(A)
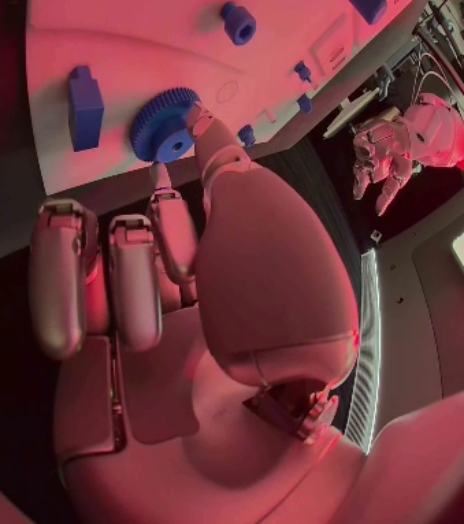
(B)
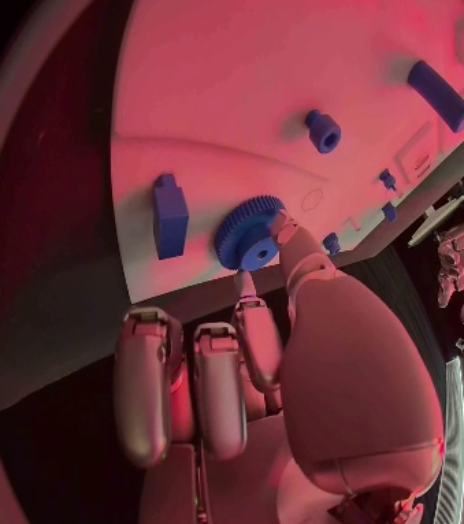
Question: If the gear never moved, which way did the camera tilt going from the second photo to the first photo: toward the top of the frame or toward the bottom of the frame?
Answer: Toward the bottom of the frame.

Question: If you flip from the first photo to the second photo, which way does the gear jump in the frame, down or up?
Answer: Down.

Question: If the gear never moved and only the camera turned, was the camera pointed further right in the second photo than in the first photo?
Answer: No.

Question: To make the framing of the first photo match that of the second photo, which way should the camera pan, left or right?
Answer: Left.

